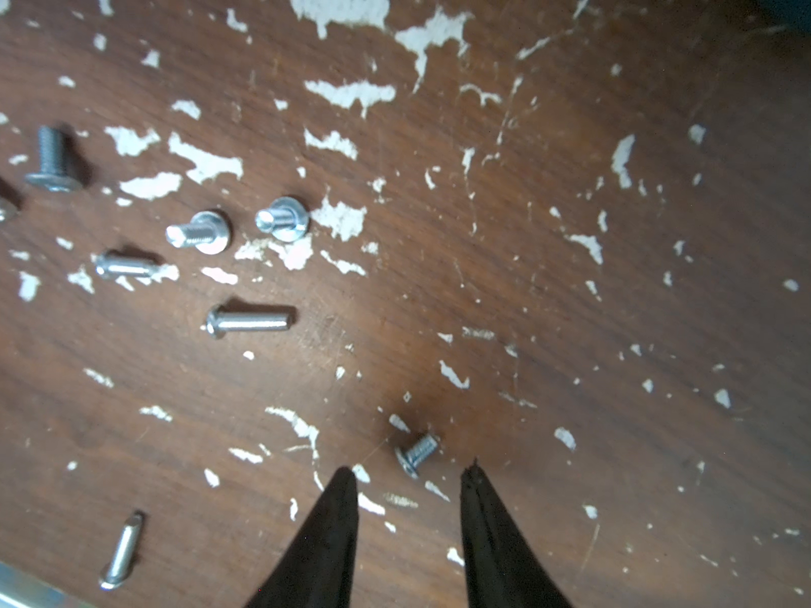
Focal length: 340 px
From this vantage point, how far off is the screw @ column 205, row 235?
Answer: Roughly 9.6 cm.
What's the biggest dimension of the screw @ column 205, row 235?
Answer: Roughly 1.7 cm.
